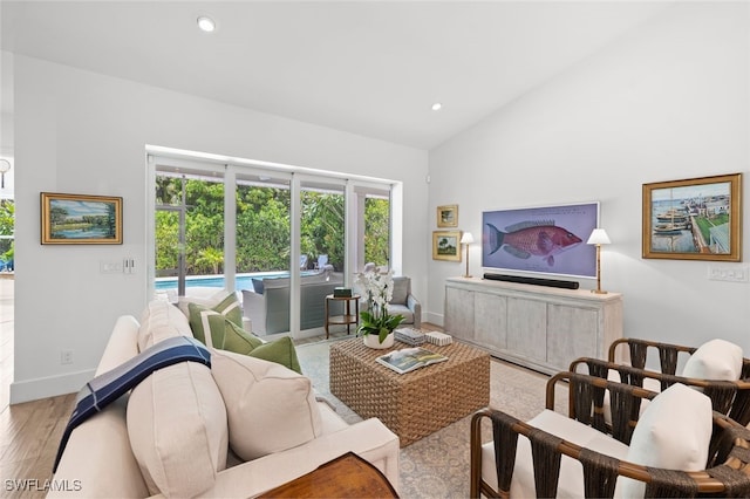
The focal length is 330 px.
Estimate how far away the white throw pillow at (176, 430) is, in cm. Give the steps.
Edges: (179, 364), (178, 498)
Actual size ≈ 35.5 cm
Size in pixels = sqrt((179 - 178)^2 + (498 - 364)^2) = 134 px
Distance = focal length * actual size / size in pixels = 330 * 35.5 / 134 = 87.4 cm
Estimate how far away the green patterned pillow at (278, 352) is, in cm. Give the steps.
Edges: (248, 354), (302, 373)
Actual size ≈ 23.7 cm
Size in pixels = sqrt((302 - 248)^2 + (373 - 354)^2) = 57 px
Distance = focal length * actual size / size in pixels = 330 * 23.7 / 57 = 137.2 cm
